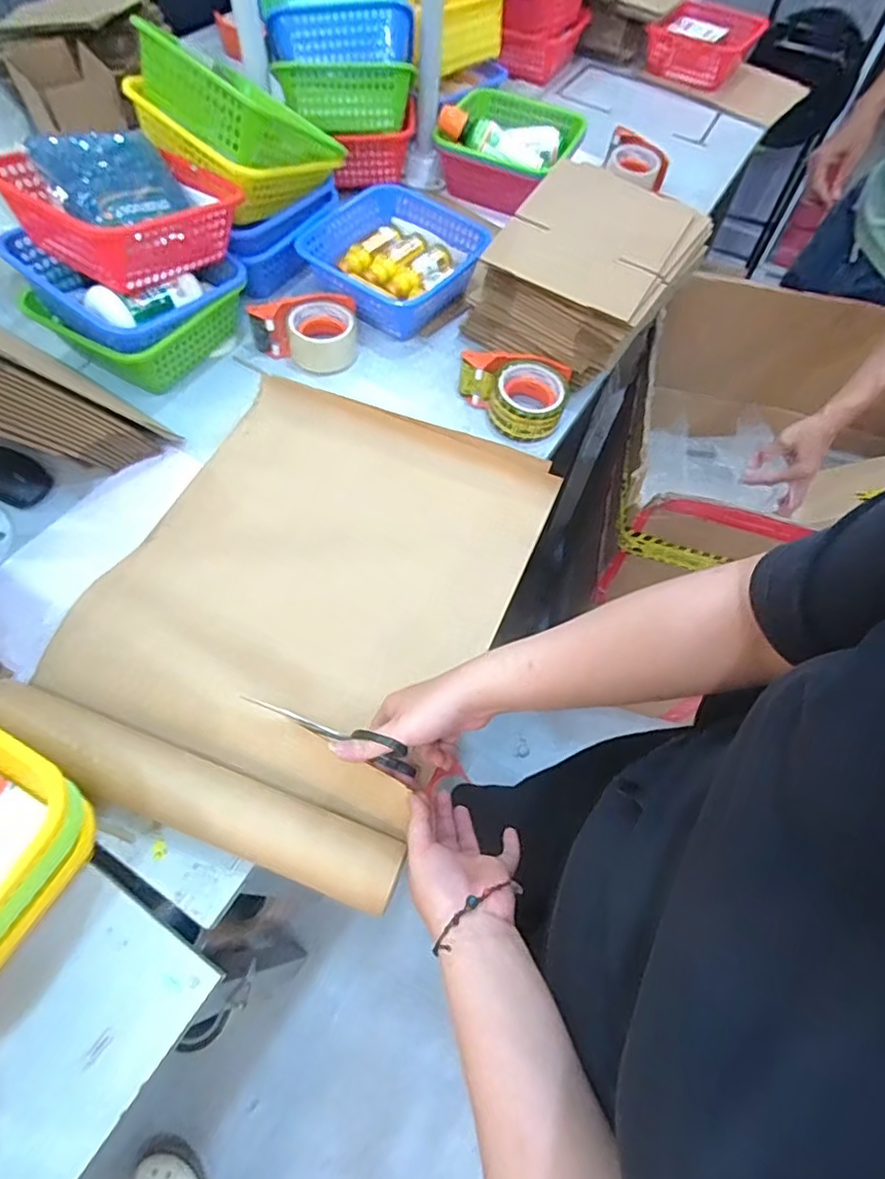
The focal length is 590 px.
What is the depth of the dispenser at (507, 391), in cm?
79.3
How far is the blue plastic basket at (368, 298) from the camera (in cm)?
89.5
